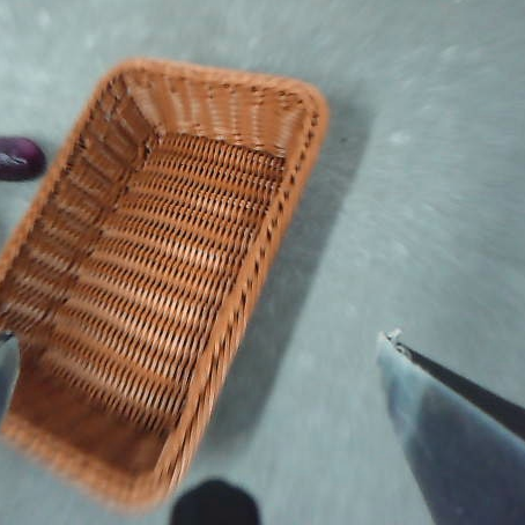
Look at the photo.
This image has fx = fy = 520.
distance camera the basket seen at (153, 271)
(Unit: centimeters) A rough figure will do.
40 cm
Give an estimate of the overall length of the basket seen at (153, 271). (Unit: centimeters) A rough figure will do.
29 cm
